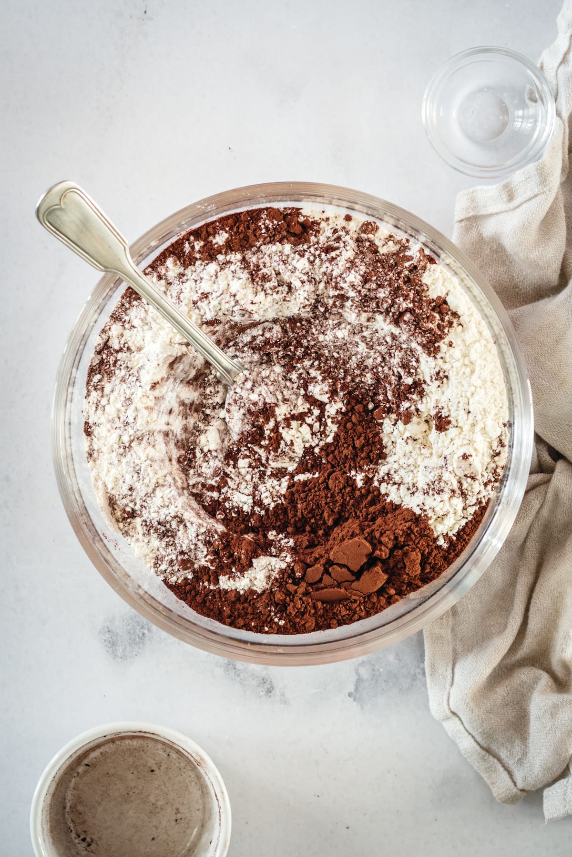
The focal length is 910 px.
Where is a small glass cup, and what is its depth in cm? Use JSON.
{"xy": [488, 112], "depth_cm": 52.2}
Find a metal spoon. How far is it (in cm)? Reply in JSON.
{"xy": [118, 261], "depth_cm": 39.3}
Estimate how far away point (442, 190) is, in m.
0.50
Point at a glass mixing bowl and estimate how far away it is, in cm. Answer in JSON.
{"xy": [145, 579], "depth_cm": 46.8}
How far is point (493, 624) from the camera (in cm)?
49.3
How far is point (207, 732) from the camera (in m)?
0.50
